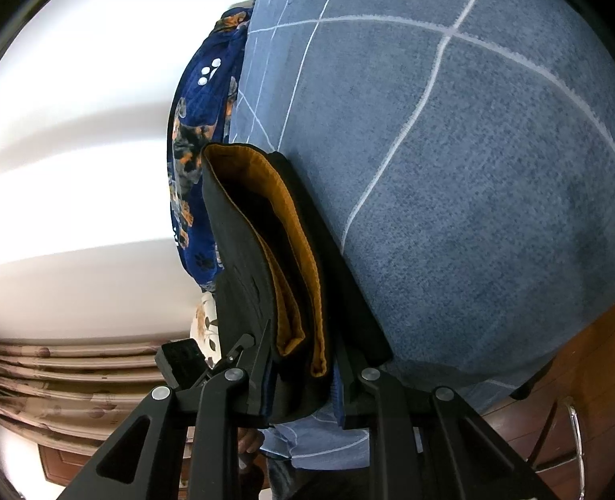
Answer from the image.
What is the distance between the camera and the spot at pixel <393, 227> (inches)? 3.6 in
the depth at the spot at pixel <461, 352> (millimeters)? 64 mm
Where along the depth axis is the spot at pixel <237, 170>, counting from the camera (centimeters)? 16.9 cm
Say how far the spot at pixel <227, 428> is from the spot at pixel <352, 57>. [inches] 6.4 in
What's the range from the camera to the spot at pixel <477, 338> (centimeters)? 5.9 cm
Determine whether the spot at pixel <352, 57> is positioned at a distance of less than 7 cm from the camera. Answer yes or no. no
